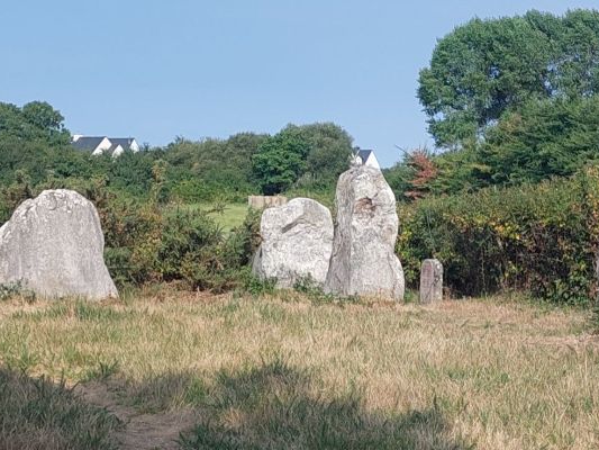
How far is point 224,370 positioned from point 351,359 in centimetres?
103

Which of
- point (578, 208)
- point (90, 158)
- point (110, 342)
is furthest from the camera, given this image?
point (90, 158)

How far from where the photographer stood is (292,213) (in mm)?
17657

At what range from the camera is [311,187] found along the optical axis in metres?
61.3

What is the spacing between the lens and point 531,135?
3704cm

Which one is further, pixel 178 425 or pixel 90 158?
pixel 90 158

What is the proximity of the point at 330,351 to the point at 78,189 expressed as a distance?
849cm

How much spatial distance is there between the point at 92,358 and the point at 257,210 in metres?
10.4

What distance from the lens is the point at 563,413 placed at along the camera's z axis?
7728 mm

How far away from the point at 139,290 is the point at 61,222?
1.77 metres

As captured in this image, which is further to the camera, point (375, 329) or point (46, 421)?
point (375, 329)

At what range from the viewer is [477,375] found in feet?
30.2

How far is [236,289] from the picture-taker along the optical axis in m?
17.5

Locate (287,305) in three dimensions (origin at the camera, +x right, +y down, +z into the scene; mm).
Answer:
(-132, 849, 14883)

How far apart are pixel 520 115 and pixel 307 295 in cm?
2638

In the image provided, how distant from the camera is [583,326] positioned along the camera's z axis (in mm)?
12865

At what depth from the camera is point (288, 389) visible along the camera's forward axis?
8.48m

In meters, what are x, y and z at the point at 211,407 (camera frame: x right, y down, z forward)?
(-0.50, 1.04, 7.99)

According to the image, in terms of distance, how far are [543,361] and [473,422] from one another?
2662 mm

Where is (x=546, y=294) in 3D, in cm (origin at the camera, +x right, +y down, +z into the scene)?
(291, 81, 1663)

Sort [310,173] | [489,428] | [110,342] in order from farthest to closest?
1. [310,173]
2. [110,342]
3. [489,428]

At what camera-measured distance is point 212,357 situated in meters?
9.71

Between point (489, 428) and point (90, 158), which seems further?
point (90, 158)
